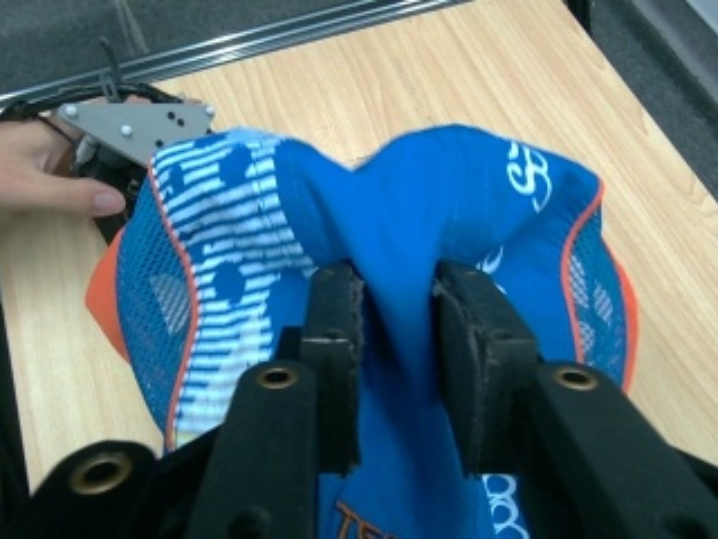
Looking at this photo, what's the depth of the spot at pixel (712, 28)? 126.9 centimetres
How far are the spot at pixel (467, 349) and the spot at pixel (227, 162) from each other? 9.5 centimetres
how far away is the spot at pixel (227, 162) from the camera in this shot 14.4 centimetres
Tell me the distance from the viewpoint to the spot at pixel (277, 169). 13.8 centimetres
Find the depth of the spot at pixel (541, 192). 15.7 centimetres
